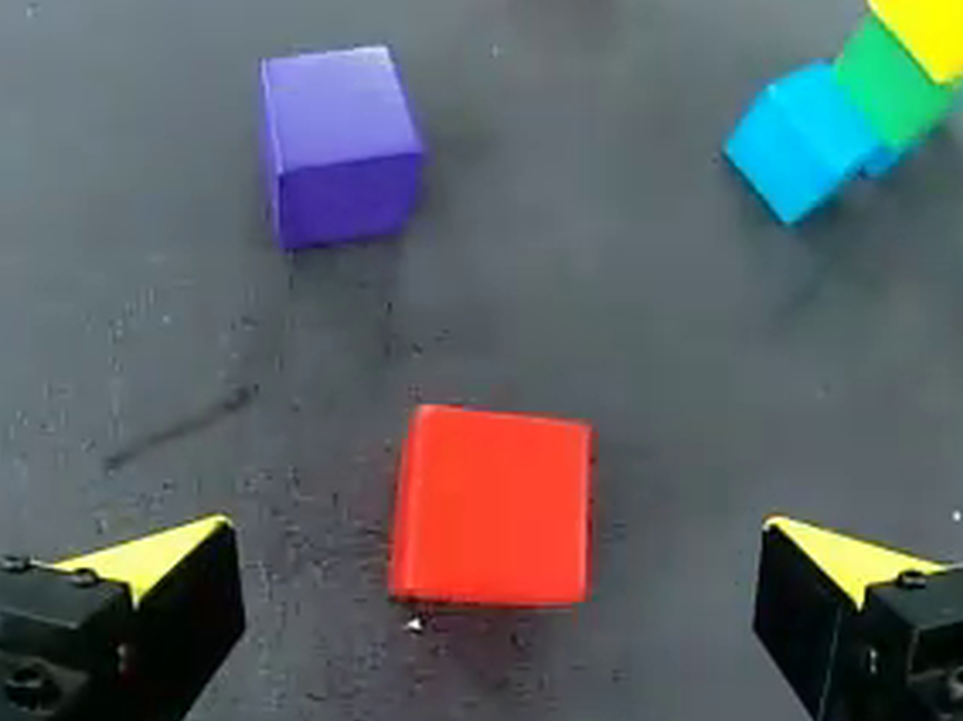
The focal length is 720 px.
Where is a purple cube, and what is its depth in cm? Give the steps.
Pixel: (338, 144)
Edges: (263, 156), (419, 139)
Apparent span = √((419 − 263)² + (156 − 139)²) = 157 px
Real span ≈ 3.0 cm
Distance from the camera = focal length × real span ÷ apparent span = 720 × 3.0 ÷ 157 = 13.8 cm
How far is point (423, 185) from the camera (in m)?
0.167
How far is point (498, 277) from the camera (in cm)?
15.9
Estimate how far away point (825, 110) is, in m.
0.176
